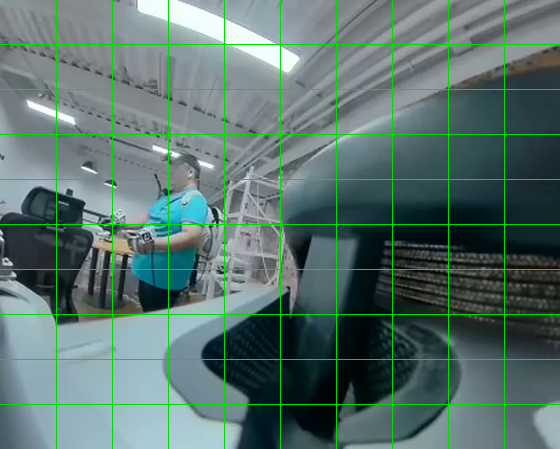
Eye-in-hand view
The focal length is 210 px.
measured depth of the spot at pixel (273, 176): 3.43 m
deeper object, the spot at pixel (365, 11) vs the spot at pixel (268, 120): the spot at pixel (268, 120)
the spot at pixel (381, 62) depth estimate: 1.09 m
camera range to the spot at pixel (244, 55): 1.69 m
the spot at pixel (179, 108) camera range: 2.87 m
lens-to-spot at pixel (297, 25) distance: 1.29 m
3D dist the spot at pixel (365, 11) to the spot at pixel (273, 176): 2.67 m
